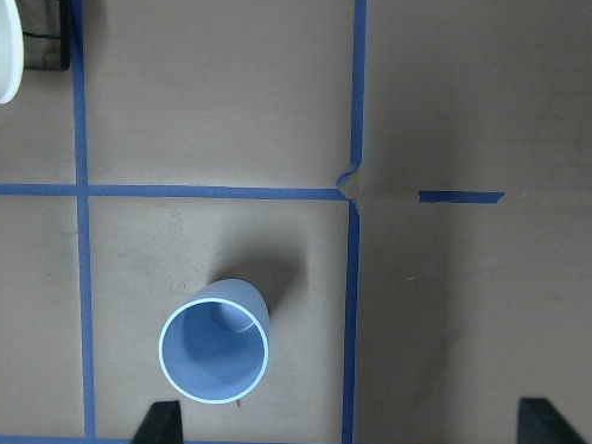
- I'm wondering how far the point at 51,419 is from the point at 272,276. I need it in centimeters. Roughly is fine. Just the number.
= 25
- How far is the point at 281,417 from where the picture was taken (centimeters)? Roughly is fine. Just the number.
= 52
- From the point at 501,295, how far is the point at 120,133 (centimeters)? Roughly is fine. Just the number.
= 37
